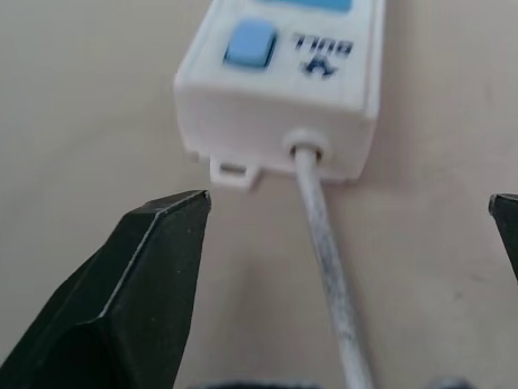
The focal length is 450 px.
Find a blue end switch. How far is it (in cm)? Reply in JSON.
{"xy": [252, 42], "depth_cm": 13.3}
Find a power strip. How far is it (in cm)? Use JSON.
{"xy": [280, 73], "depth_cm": 13.0}
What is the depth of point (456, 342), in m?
0.126
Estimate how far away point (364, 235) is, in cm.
14.5
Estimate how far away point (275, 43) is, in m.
0.138
